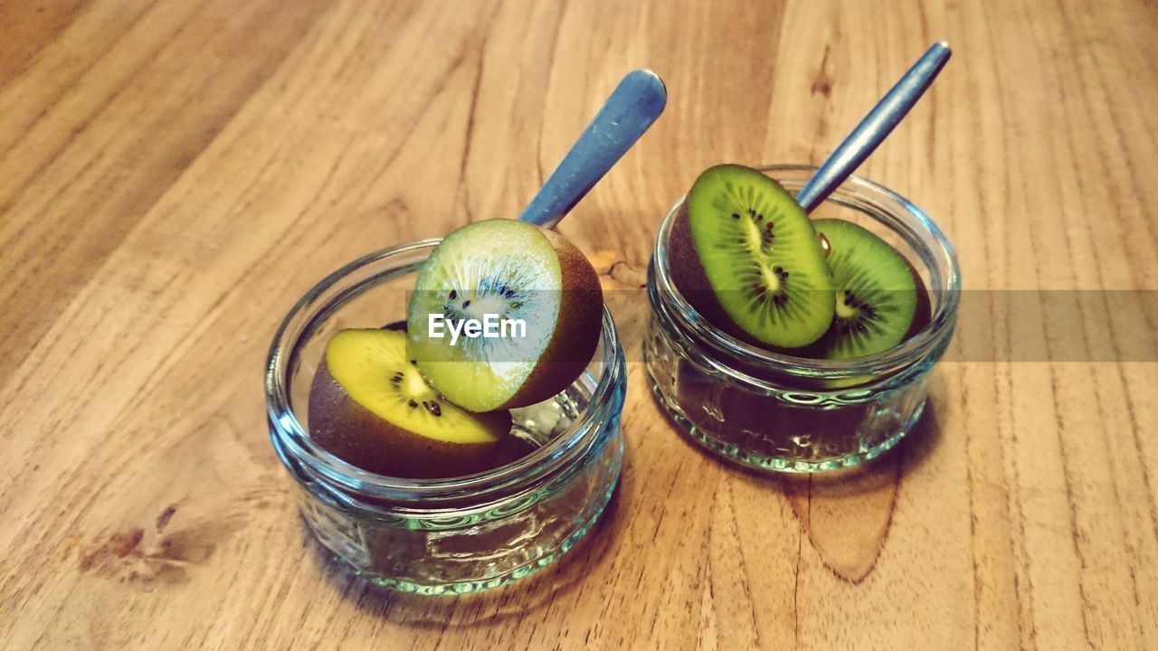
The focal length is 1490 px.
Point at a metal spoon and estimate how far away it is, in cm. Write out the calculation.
Pixel: (873, 127)
Edge pixels: (802, 206), (947, 44)
Size in pixels = √((947 − 802)² + (206 − 44)²) = 217 px
True size ≈ 6.1 cm
Distance from the camera = focal length × true size / size in pixels = 1490 × 6.1 / 217 = 41.9 cm
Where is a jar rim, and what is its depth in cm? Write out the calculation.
Pixel: (414, 488)
Edge pixels: (265, 373), (592, 443)
Size in pixels = √((592 − 265)² + (443 − 373)²) = 334 px
True size ≈ 8.1 cm
Distance from the camera = focal length × true size / size in pixels = 1490 × 8.1 / 334 = 36.1 cm
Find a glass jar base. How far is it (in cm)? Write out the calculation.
Pixel: (464, 585)
Edge pixels: (342, 571), (594, 524)
Size in pixels = √((594 − 342)² + (571 − 524)²) = 256 px
True size ≈ 6.5 cm
Distance from the camera = focal length × true size / size in pixels = 1490 × 6.5 / 256 = 37.8 cm
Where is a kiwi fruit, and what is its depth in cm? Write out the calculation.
Pixel: (395, 412)
Edge pixels: (318, 371), (495, 466)
Size in pixels = √((495 − 318)² + (466 − 371)²) = 201 px
True size ≈ 4.8 cm
Distance from the camera = focal length × true size / size in pixels = 1490 × 4.8 / 201 = 35.6 cm
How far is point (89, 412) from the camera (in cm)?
40.7
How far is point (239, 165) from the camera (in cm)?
47.8
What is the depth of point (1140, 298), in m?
0.45
